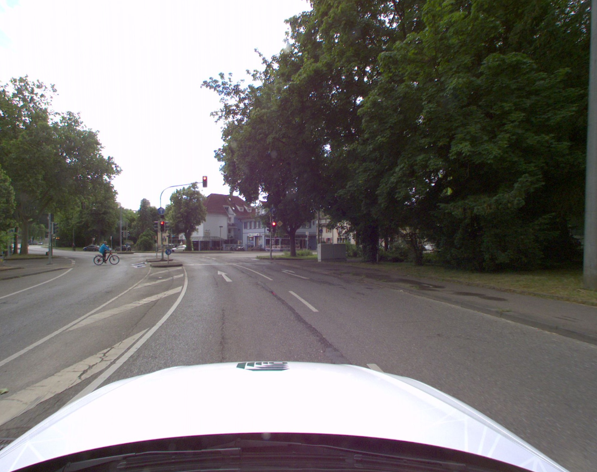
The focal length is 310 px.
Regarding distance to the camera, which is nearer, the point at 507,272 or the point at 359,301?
the point at 359,301

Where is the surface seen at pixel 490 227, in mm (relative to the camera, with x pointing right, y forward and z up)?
(6329, 11442, 272)

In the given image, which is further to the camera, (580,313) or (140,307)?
(140,307)

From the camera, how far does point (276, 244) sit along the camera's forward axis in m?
67.4

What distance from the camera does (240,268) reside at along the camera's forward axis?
18106mm

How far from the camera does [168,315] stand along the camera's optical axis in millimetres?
6402

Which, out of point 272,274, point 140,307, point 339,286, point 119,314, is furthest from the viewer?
point 272,274

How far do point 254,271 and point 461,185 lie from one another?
977cm

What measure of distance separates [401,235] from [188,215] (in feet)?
138

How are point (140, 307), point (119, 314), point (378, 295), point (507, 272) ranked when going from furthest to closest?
1. point (507, 272)
2. point (378, 295)
3. point (140, 307)
4. point (119, 314)

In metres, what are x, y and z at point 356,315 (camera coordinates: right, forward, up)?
(1.12, 6.50, -1.61)

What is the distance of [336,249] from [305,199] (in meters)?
4.24

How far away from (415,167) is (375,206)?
3357 millimetres

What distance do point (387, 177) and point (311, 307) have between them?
21.5 ft

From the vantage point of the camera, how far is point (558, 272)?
443 inches

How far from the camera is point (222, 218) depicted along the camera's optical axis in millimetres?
73843

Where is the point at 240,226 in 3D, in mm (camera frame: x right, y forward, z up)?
(-15377, 78356, 2287)

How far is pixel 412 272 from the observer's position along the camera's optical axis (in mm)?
14123

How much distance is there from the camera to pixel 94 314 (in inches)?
255

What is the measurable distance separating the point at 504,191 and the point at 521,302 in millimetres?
3948

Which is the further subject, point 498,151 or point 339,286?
point 339,286

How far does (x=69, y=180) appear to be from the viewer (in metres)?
29.8

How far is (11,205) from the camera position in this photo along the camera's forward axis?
14.2 meters
